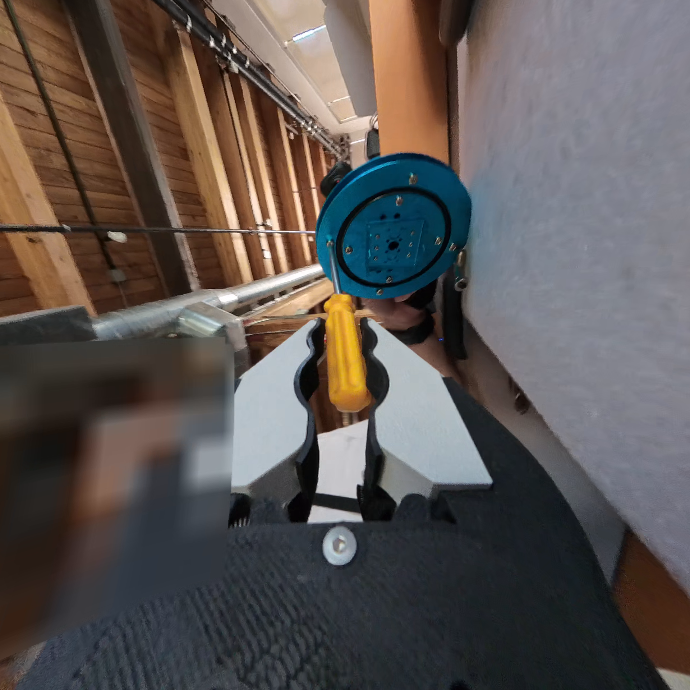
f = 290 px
Operator: What's the extra depth of pixel 104,53 beyond the yellow screwdriver @ 345,358? Give it in metres.
Robot: About 2.30 meters.
Operator: Tell me the distance from the viewpoint to pixel 431,5. Give it in metres.
Robot: About 0.33 meters.
Operator: Pixel 117,12: less than 2 meters from camera?
Robot: No.
